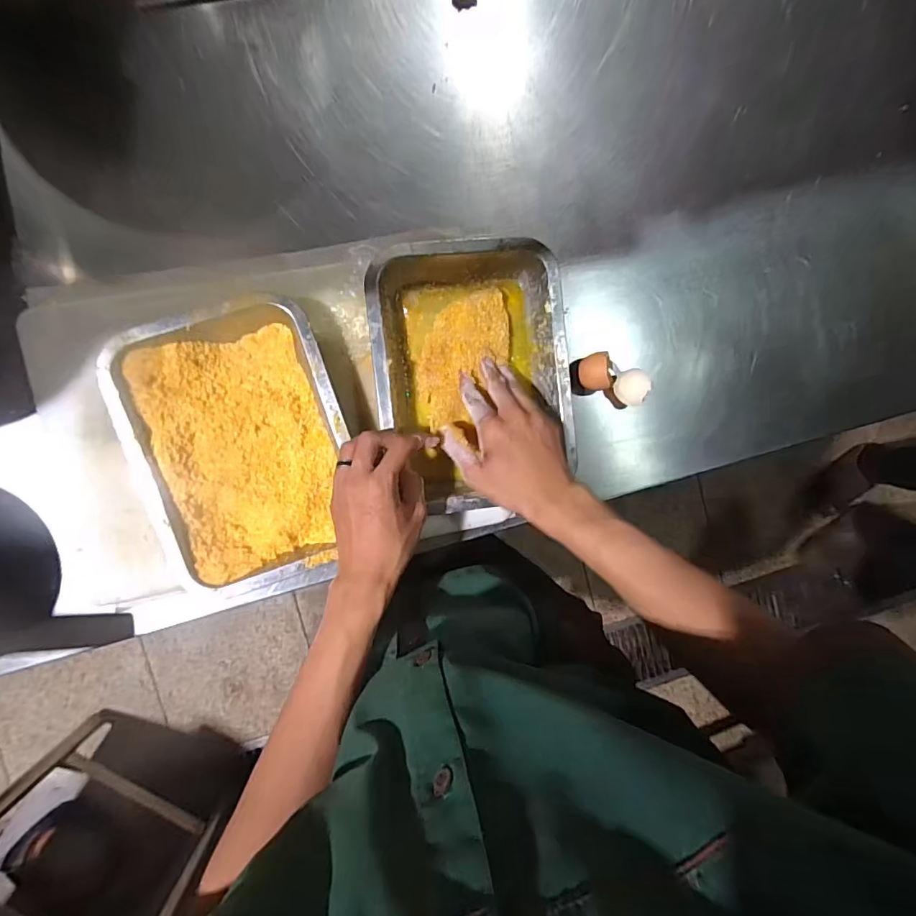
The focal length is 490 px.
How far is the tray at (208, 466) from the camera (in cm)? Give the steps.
Edge pixels: (180, 316), (280, 593)
Real size ≈ 29.3 cm
Apparent size = √((280 − 180)² + (593 − 316)²) = 294 px
Depth = focal length × real size / apparent size = 490 × 29.3 / 294 = 48.8 cm
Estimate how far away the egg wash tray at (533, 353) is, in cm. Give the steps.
Edge pixels: (474, 239), (474, 529)
Real size ≈ 30.0 cm
Apparent size = 529 − 239 = 290 px
Depth = focal length × real size / apparent size = 490 × 30.0 / 290 = 50.7 cm
